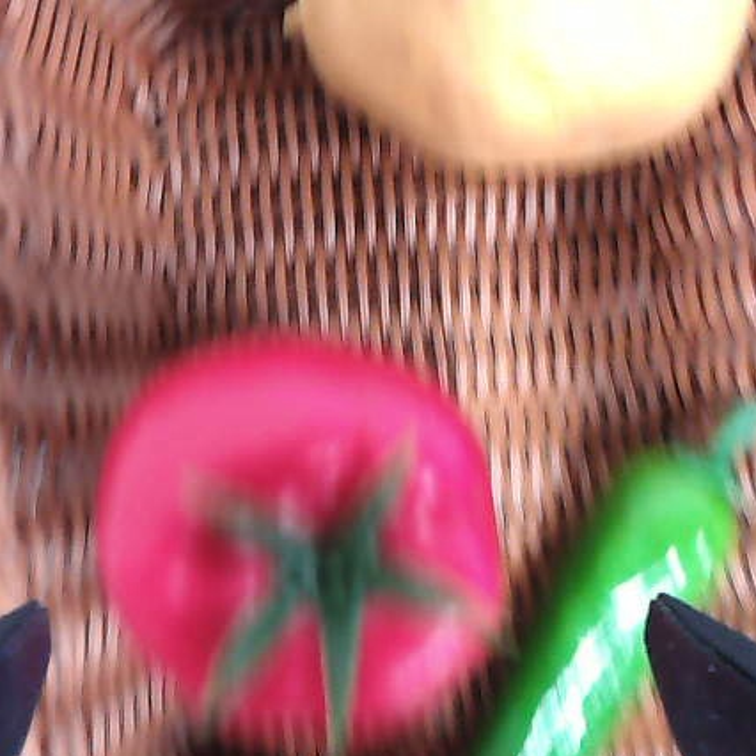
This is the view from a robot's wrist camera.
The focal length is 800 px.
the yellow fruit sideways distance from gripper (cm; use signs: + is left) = -3.3
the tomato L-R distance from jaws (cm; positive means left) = 1.0
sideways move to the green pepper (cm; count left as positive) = -5.7
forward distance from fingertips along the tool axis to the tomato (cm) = 2.3
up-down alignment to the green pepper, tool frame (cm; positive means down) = 4.2
